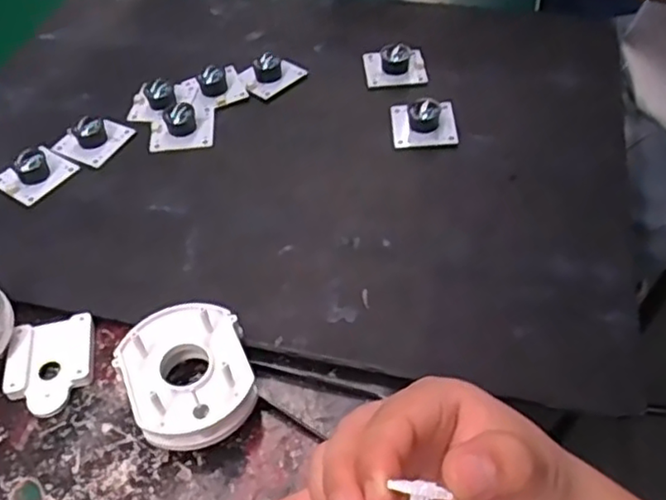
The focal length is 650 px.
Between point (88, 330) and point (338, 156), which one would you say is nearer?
point (88, 330)

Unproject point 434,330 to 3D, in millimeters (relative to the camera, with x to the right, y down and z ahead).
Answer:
(54, 43, 351)

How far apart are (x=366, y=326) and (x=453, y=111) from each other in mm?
190

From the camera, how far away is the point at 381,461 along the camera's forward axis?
0.697 ft

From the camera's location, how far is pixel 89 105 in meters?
0.487

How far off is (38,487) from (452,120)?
13.17 inches

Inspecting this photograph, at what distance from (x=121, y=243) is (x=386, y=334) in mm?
171

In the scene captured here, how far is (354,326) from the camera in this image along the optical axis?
351mm

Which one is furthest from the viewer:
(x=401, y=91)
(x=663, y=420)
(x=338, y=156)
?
(x=663, y=420)

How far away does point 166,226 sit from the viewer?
0.403 metres

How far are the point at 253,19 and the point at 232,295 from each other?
0.295 meters

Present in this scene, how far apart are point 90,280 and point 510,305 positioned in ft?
0.782

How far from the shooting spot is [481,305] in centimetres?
36.1

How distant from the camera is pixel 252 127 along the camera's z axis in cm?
46.2

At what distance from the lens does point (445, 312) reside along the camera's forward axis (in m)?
0.359

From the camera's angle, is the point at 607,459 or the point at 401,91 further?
the point at 607,459

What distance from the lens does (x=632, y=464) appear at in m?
1.125

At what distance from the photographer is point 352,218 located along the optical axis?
40.1cm

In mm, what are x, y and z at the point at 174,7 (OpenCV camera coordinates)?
(-142, -218, 583)

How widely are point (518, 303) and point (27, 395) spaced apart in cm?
26.3

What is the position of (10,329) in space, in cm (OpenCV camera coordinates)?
(-17.3, 4.2, 34.4)

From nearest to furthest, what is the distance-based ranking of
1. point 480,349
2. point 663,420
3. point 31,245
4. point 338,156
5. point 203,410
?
point 203,410 < point 480,349 < point 31,245 < point 338,156 < point 663,420

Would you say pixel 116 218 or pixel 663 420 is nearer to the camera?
pixel 116 218
